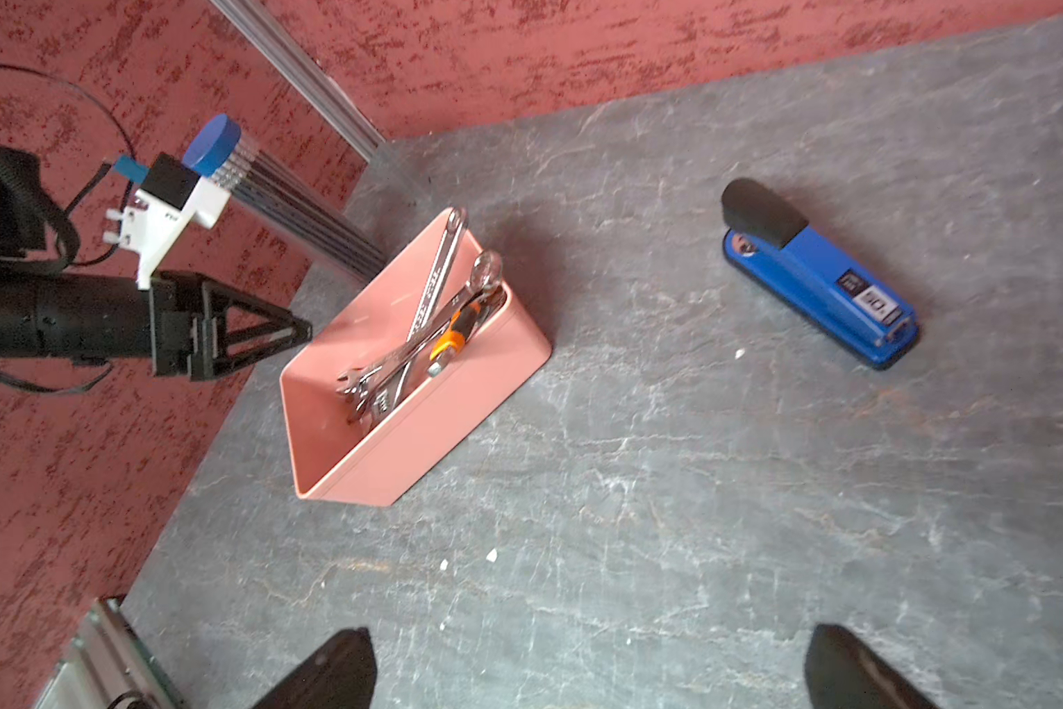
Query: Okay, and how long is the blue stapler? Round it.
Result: 6 in
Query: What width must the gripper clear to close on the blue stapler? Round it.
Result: 2 in
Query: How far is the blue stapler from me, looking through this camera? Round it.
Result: 12 in
